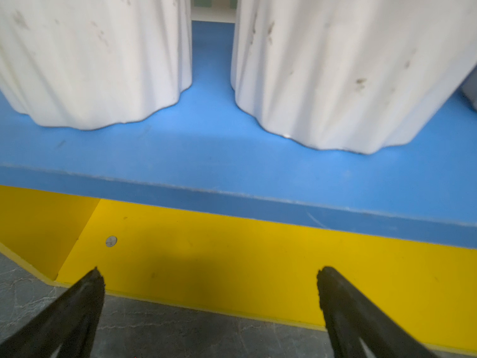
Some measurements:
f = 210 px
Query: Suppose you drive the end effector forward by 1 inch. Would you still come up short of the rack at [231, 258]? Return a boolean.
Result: True
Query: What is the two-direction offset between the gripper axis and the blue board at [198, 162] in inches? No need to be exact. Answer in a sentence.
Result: To face the blue board at [198, 162] head-on, the hand should translate 0 inches left and 2 inches up.
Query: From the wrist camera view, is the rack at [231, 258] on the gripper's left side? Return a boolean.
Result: False
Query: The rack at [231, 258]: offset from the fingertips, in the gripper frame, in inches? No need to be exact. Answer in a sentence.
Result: The gripper should go 1 inch right, 3 inches down and 3 inches forward.
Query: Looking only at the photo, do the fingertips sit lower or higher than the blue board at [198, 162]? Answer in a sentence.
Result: In the photo, the fingertips appear lower than the blue board at [198, 162].
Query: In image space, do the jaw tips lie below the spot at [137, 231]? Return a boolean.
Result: True.
